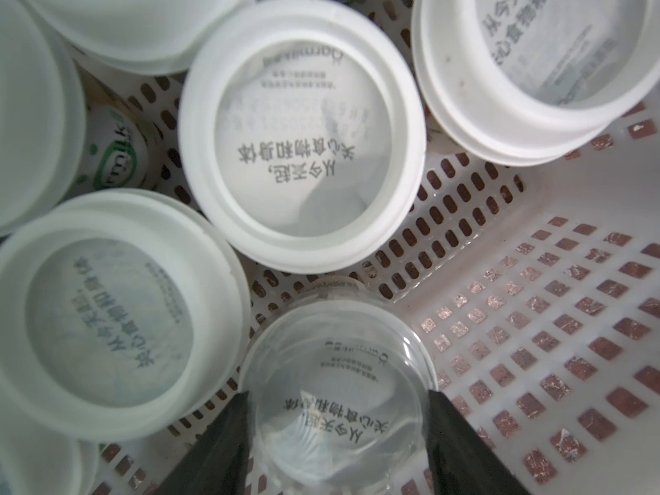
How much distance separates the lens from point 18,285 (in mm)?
81

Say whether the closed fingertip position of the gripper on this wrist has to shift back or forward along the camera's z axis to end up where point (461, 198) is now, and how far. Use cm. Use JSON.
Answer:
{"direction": "forward", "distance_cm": 6.0}

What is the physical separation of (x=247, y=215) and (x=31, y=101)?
0.064m

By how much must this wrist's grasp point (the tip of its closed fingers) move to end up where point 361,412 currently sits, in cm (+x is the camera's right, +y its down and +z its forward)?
(0.8, 0.4, 0.2)

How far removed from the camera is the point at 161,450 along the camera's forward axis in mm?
174

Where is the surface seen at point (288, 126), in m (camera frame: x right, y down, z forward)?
(-0.012, -0.034, 0.083)

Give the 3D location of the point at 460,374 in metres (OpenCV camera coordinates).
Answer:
(0.056, 0.051, 0.119)

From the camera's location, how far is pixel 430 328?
5.74 inches

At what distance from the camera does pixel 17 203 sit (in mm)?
82

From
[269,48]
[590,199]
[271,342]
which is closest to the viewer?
[269,48]

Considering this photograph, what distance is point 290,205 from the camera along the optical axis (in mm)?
86

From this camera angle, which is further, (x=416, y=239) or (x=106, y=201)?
(x=416, y=239)

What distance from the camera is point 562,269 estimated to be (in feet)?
0.402

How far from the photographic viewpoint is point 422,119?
0.246 ft

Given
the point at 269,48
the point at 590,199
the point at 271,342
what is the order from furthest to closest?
the point at 590,199, the point at 271,342, the point at 269,48

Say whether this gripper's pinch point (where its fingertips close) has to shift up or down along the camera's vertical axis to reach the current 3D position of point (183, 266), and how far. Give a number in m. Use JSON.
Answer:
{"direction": "up", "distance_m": 0.045}

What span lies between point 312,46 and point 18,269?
0.100m

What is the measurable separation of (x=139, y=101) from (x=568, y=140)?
185mm

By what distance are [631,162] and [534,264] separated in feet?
0.180

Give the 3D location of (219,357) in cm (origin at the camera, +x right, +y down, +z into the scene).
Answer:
(-3.4, 3.2, 8.7)

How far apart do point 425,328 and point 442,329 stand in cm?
1.0

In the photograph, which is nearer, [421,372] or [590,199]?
[421,372]

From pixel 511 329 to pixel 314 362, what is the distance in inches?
3.42

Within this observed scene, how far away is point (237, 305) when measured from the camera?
88 mm

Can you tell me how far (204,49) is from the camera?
7.2 centimetres

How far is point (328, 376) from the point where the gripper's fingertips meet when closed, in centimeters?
0.9
